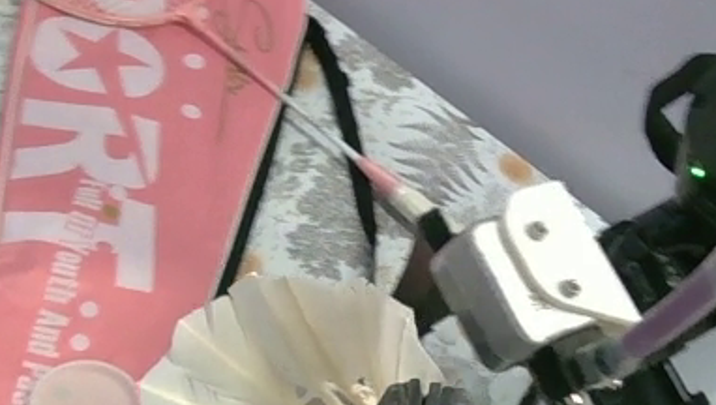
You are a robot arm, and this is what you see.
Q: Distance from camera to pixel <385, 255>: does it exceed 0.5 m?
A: Yes
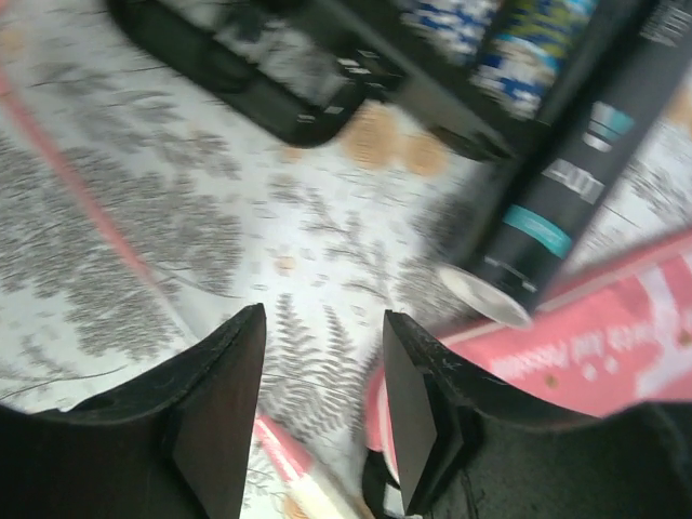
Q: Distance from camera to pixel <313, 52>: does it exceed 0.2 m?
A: Yes
